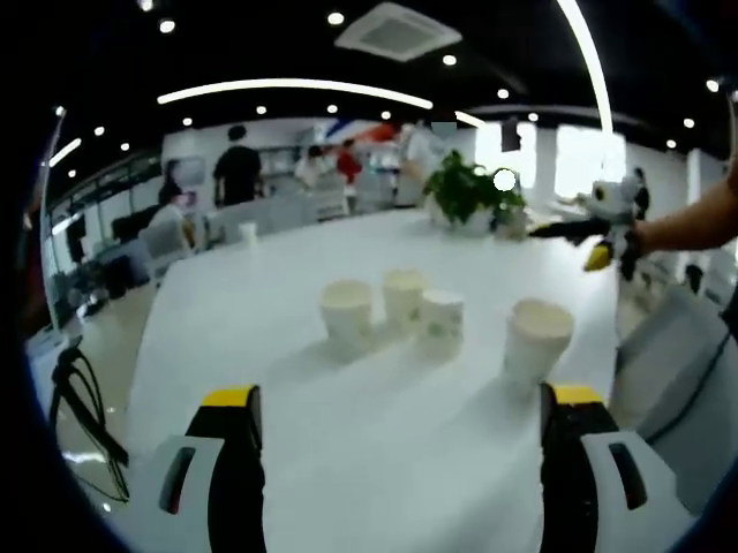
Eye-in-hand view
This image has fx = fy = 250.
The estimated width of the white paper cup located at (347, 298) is 5.6 cm.
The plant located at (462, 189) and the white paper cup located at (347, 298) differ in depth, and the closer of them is the white paper cup.
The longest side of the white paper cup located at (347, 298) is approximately 10.1 cm.
